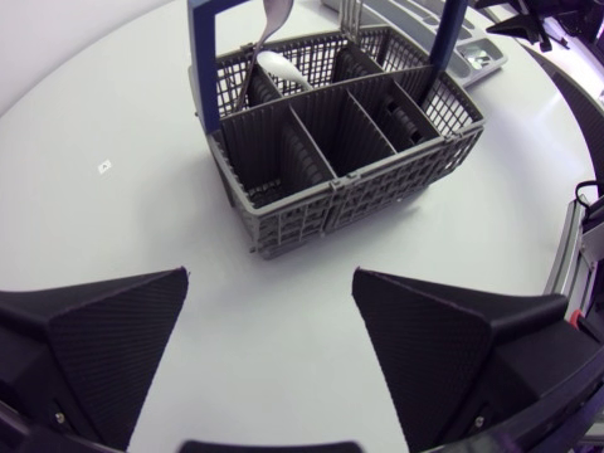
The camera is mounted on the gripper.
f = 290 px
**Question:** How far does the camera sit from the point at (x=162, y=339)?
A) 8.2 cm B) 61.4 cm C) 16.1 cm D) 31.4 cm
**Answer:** A

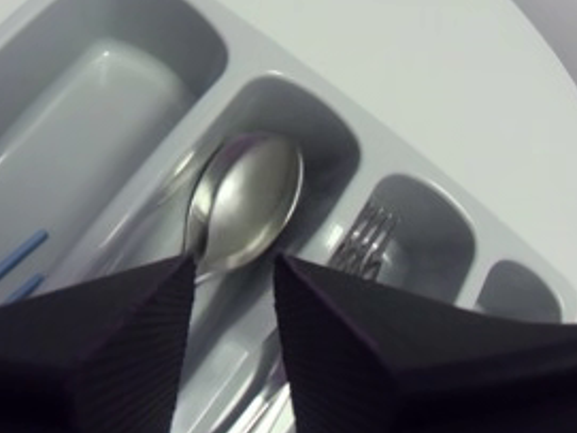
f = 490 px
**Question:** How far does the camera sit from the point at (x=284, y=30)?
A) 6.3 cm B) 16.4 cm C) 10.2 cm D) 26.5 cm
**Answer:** D

